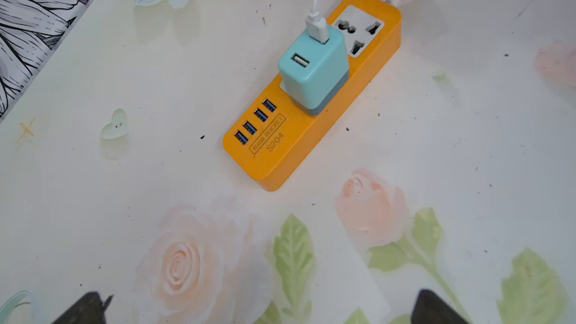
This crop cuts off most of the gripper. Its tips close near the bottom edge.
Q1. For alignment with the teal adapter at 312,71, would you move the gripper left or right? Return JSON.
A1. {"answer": "right"}

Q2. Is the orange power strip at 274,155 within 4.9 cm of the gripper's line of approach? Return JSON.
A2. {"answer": true}

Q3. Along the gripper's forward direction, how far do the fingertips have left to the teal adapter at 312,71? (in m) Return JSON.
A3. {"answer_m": 0.125}

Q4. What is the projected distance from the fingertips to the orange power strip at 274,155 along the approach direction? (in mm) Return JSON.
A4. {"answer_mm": 137}

